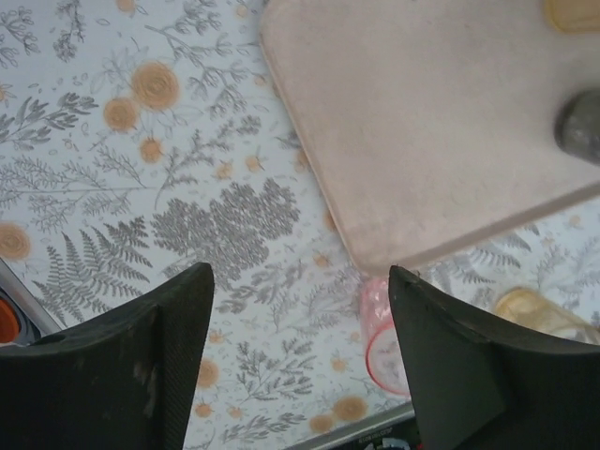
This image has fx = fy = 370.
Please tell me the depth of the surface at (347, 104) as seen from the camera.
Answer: 32.0cm
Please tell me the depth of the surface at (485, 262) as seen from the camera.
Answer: 37.6cm
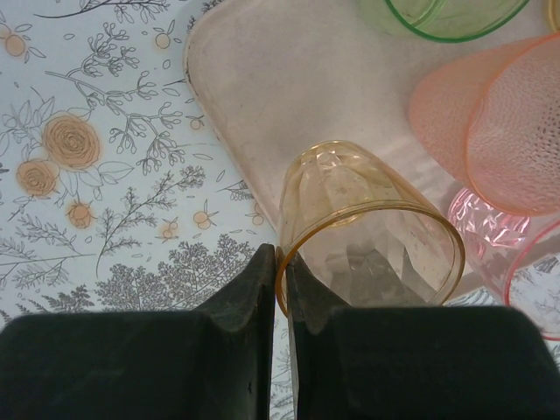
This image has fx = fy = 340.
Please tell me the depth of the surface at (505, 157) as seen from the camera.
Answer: 14.5cm
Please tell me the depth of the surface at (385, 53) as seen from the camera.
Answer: 21.9cm
